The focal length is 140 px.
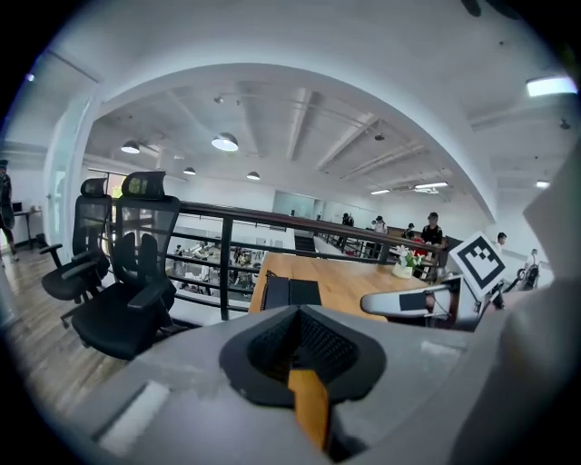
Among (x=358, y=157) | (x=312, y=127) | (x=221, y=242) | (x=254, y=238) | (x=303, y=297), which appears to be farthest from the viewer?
(x=254, y=238)

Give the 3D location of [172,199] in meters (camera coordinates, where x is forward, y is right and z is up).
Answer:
(0.603, -0.660, 0.199)

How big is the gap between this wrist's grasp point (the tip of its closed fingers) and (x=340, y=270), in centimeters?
64.0

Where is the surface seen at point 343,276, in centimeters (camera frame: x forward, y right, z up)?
(61.5, 24.0, -19.5)

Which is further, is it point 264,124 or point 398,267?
point 264,124

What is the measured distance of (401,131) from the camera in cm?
189.6

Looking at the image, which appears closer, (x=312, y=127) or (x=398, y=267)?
(x=398, y=267)

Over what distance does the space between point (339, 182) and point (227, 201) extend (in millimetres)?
4274

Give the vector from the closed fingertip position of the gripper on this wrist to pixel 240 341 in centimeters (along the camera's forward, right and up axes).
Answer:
(-5.4, -3.4, 0.1)

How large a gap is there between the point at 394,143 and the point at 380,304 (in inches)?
151.94

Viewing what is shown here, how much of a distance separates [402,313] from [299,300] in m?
0.200

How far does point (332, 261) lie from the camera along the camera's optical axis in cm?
81.5

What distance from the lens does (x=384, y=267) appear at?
0.828m

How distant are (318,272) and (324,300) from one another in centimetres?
21.6

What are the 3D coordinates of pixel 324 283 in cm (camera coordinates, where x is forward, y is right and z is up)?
(52.2, 12.5, -19.2)

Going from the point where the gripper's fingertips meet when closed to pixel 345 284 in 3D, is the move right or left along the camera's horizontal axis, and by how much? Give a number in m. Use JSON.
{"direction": "right", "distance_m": 0.211}

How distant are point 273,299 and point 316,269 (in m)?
0.420

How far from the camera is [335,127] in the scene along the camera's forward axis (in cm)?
265.7

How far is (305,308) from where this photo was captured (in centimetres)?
9.8

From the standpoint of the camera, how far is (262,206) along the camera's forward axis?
194.51 inches

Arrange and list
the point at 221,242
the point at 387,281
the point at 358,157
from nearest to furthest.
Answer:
the point at 387,281 < the point at 221,242 < the point at 358,157

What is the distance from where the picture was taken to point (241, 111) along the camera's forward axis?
225.1cm

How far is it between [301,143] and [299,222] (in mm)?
3790

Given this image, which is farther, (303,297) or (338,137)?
(338,137)

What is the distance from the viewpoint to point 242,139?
3.362 m

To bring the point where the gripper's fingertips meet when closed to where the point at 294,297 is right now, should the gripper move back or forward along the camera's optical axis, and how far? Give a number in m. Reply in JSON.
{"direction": "forward", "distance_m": 0.166}

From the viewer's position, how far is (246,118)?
8.207 ft
